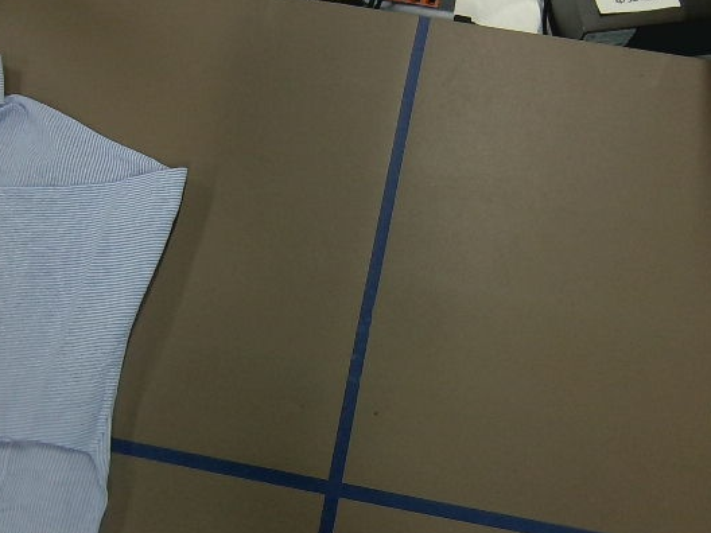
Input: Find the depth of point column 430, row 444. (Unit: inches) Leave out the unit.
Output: 18.0
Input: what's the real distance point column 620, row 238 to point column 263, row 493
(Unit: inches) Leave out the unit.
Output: 13.2
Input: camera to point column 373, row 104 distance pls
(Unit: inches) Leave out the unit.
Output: 20.6
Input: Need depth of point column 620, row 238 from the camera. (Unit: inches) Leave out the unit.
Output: 19.5
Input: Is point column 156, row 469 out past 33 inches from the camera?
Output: no
